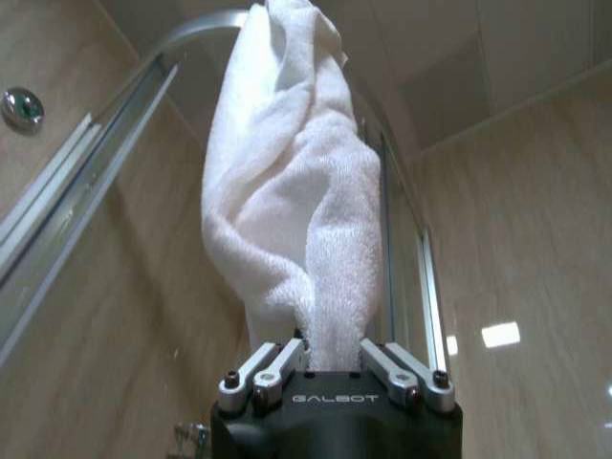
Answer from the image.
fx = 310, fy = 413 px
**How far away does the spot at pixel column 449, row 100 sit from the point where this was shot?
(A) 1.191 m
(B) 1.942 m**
(A)

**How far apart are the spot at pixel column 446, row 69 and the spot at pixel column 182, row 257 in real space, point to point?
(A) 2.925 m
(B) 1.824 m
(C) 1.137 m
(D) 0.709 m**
(C)

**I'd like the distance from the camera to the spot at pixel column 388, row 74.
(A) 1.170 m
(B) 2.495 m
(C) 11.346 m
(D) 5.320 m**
(A)

